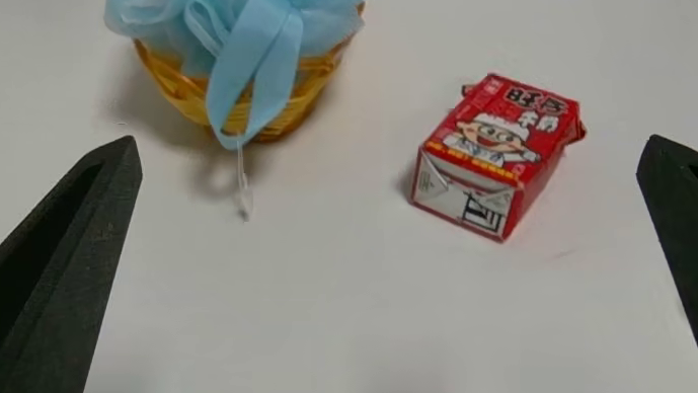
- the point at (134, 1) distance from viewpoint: 269 millimeters
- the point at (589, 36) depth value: 448 millimeters
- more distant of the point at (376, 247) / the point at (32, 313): the point at (376, 247)
